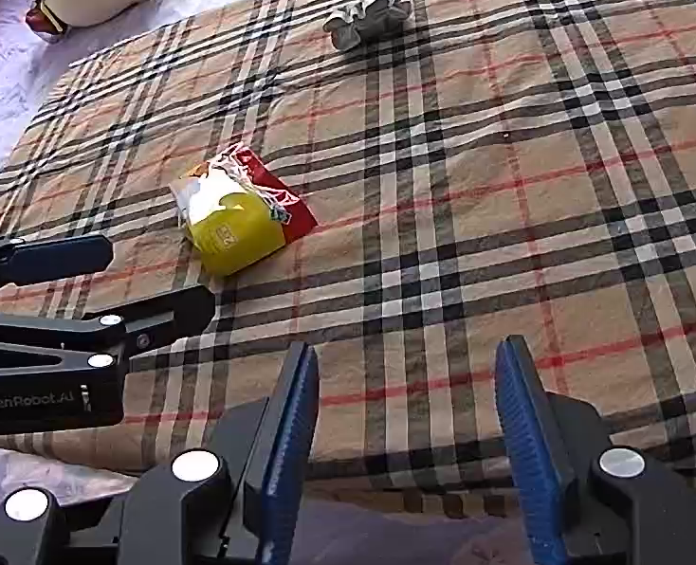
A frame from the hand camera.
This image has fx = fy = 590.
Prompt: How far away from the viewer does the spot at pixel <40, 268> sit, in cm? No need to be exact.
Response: That's 24 cm.

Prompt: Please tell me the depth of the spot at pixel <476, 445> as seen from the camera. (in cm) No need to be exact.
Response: I'd say 19 cm.

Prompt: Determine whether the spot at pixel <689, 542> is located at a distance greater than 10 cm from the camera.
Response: no

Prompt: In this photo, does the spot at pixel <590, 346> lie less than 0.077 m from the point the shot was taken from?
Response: no

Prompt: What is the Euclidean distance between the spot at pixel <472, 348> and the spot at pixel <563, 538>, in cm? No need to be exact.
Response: Roughly 14 cm in a straight line.

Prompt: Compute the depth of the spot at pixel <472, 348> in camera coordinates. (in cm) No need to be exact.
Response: Roughly 21 cm.

